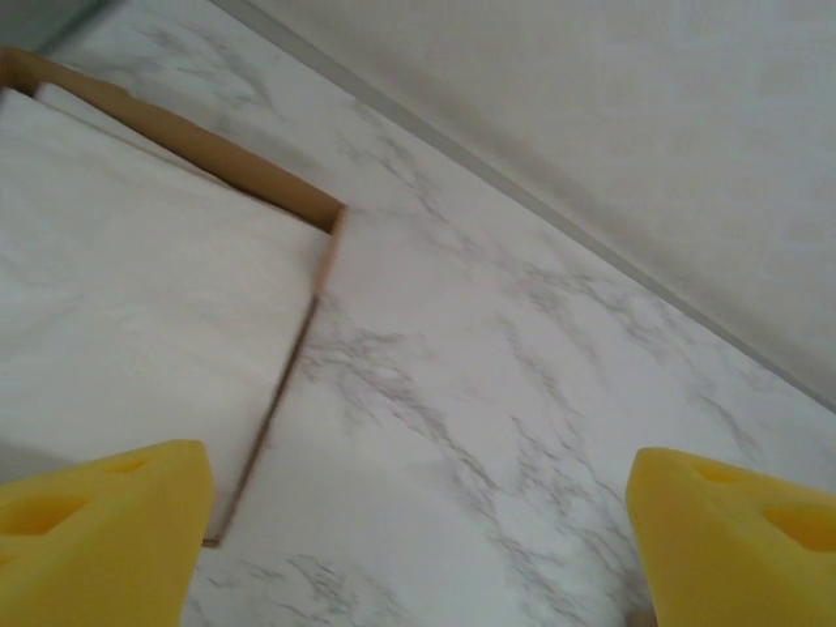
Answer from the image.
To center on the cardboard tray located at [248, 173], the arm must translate left.
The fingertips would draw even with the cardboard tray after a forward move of 25 centimetres.
